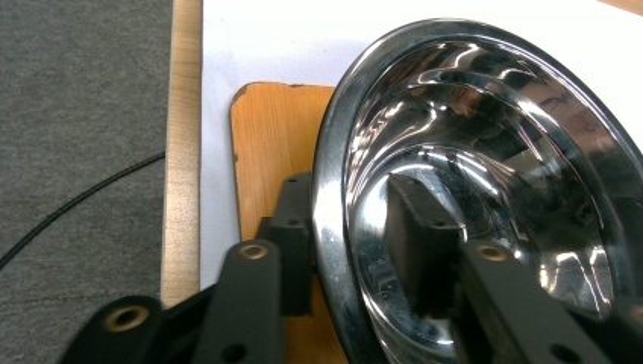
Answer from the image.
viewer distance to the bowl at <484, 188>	0.14 m
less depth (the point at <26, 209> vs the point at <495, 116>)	the point at <495, 116>
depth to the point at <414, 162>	0.13 m
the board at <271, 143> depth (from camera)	0.12 m
